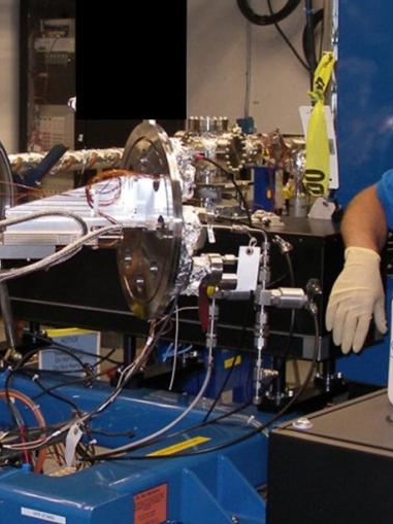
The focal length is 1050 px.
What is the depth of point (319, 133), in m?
2.764
